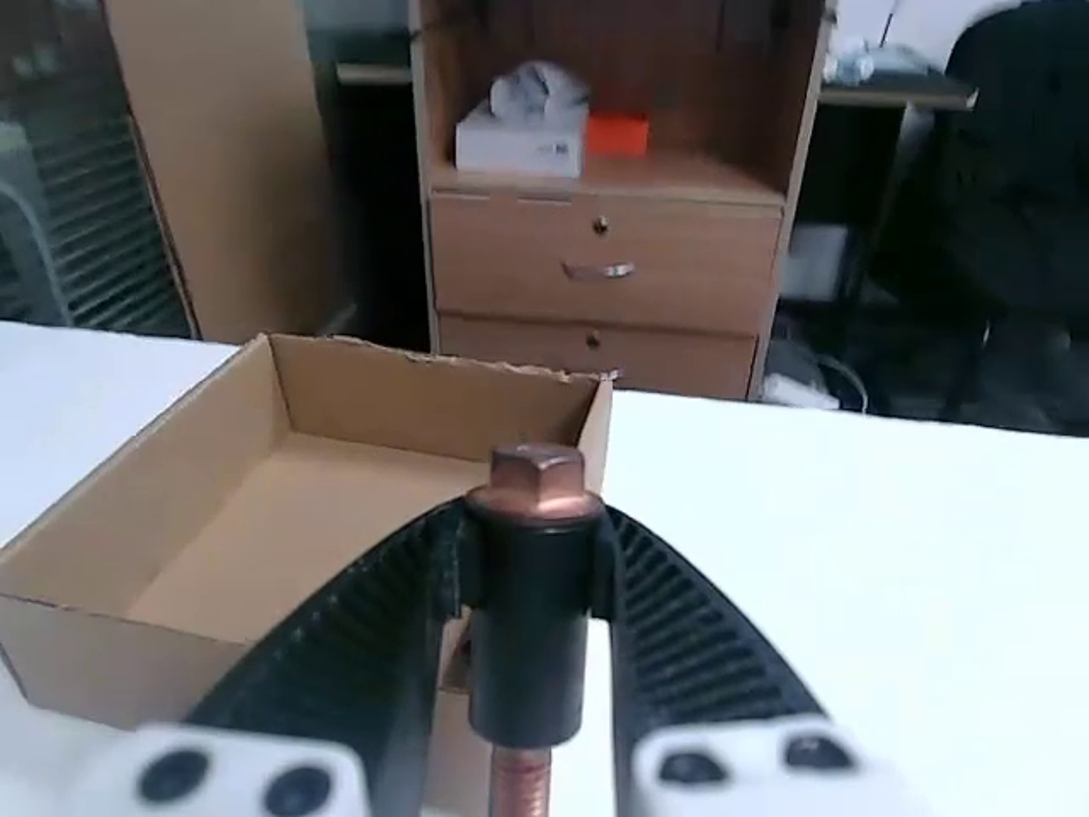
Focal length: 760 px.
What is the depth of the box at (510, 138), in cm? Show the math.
Physical size ≈ 18.5 cm
Edges: (455, 135), (582, 144)
Size in the image = √((582 − 455)² + (144 − 135)²) = 127 px
Distance from the camera = focal length × physical size / size in the image = 760 × 18.5 / 127 = 110.7 cm
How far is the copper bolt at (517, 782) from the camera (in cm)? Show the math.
Physical size ≈ 1.0 cm
Edges: (490, 782), (548, 782)
Size in the image = 548 − 490 = 58 px
Distance from the camera = focal length × physical size / size in the image = 760 × 1.0 / 58 = 13.1 cm
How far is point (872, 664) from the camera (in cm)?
25.7
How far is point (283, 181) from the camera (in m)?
1.35
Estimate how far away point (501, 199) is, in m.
1.07
